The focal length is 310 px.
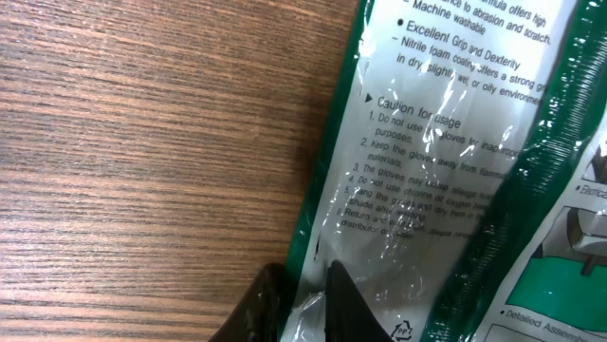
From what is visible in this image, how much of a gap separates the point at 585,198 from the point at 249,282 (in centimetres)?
11.2

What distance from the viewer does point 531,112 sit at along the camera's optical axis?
8.9cm

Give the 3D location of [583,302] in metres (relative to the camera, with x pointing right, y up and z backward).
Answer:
(0.097, -0.045, -0.106)

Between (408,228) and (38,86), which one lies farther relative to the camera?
(408,228)

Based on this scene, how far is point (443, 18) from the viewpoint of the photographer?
0.266 feet

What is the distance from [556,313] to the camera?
0.107m

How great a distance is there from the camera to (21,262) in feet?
0.266

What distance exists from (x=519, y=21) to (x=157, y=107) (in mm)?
99

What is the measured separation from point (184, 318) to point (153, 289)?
1.4cm

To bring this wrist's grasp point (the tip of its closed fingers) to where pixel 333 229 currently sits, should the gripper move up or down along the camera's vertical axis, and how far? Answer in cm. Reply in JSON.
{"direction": "up", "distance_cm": 1.7}

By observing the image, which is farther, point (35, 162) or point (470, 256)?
point (470, 256)

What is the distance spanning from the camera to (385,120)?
0.278 feet

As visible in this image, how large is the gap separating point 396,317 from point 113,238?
90 mm

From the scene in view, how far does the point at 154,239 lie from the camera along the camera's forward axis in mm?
87

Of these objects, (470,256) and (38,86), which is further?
(470,256)

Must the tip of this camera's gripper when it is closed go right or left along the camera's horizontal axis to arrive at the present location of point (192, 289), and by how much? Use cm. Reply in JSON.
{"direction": "left", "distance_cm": 3.4}

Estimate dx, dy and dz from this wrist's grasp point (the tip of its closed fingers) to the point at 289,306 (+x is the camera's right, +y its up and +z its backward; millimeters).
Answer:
(-4, -8, 0)

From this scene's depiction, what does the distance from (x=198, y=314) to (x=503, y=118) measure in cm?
11.0

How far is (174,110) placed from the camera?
79 mm

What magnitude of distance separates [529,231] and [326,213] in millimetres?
68

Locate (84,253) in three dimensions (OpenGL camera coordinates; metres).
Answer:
(-0.061, -0.022, -0.084)

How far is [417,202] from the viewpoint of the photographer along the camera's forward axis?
0.091m

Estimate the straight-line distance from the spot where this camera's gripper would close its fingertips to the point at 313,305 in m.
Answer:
0.009

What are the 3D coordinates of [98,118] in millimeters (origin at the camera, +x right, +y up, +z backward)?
(-51, 13, -75)

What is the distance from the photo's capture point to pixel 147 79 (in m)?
0.075
